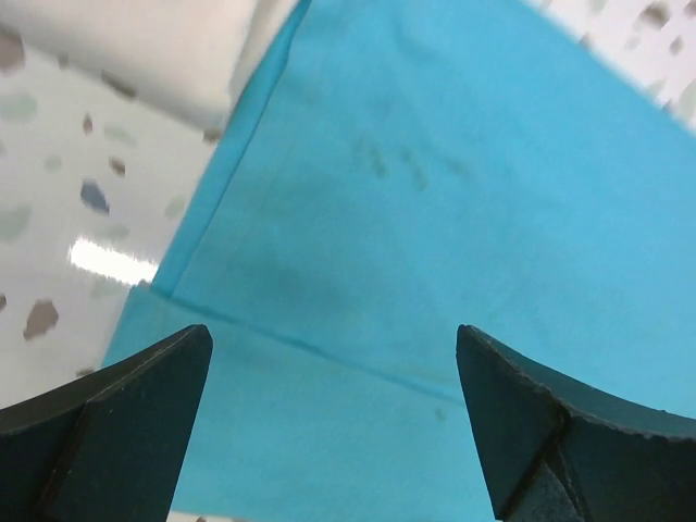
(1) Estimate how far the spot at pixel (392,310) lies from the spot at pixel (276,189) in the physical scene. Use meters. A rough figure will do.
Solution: 0.09
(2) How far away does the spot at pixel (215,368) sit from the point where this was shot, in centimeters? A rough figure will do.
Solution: 22
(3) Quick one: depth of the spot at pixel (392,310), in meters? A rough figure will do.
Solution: 0.24
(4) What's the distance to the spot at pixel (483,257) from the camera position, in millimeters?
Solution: 246
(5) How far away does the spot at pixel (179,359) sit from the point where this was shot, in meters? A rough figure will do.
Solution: 0.12
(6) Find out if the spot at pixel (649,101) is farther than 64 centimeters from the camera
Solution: No
